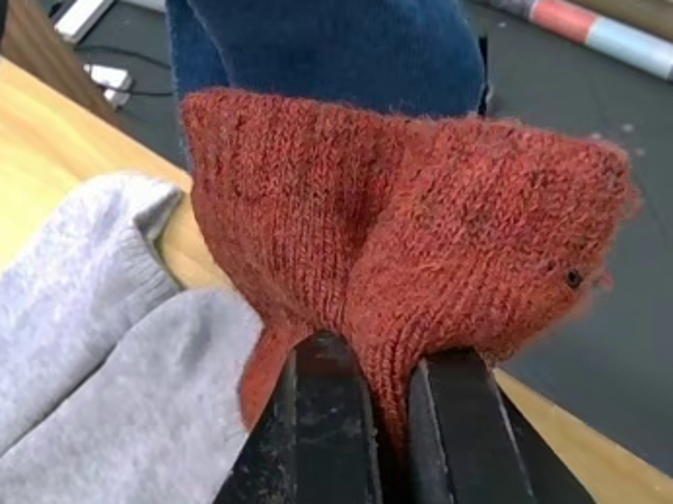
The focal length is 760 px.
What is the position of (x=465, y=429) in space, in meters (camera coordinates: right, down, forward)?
(0.012, 0.017, 0.072)

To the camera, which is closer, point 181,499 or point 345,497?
point 345,497

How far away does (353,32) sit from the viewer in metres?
0.214

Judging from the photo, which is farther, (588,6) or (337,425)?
(588,6)

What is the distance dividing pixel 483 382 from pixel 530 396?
206 mm

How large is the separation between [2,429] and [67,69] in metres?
0.287

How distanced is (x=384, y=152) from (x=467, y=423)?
36 millimetres

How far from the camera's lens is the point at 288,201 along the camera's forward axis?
0.097 metres

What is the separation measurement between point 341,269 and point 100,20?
149.3 centimetres

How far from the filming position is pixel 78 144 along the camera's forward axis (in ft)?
1.293

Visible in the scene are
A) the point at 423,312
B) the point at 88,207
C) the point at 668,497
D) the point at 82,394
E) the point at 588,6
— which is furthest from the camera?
the point at 588,6

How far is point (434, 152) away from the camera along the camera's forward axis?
90 mm

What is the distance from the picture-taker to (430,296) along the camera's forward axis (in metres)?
0.085

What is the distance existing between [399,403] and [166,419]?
0.740ft

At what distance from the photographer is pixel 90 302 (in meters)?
0.327

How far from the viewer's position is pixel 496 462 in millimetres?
68

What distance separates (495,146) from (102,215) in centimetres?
29.5

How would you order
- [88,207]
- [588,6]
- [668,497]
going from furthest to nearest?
[588,6] → [88,207] → [668,497]

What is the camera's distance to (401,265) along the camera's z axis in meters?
0.088

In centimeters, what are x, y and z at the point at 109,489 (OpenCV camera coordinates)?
(-8.6, 9.0, 28.2)

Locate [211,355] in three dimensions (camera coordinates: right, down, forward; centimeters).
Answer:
(-5.0, 4.1, 30.0)

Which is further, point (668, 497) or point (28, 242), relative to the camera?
point (28, 242)

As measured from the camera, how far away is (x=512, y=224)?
85mm
